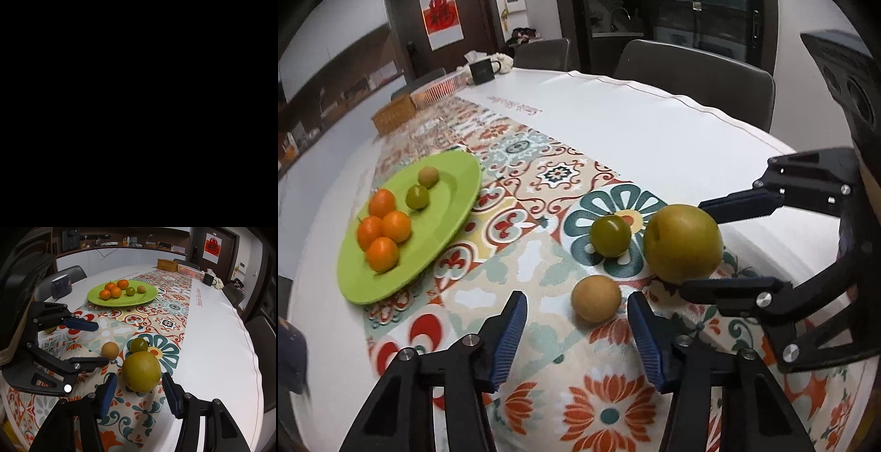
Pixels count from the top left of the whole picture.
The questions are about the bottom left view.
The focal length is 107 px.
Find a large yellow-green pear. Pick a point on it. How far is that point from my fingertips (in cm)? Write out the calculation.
Where the fingertips would meet: pixel (140, 375), depth ≈ 12.9 cm
Large yellow-green pear: pixel (141, 371), depth ≈ 10.7 cm
Ahead = object depth - fingertip depth = 10.7 - 12.9 = -2.2 cm
Right of the fingertips ≈ 0.1 cm
Down from the fingertips ≈ -1.0 cm
Total distance = √(ahead² + right² + down²) = √((-2.2)² + 0.1² + (-1.0)²) = 2.4 cm
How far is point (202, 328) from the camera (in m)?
0.235
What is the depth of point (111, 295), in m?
0.291
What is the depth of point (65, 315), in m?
0.122
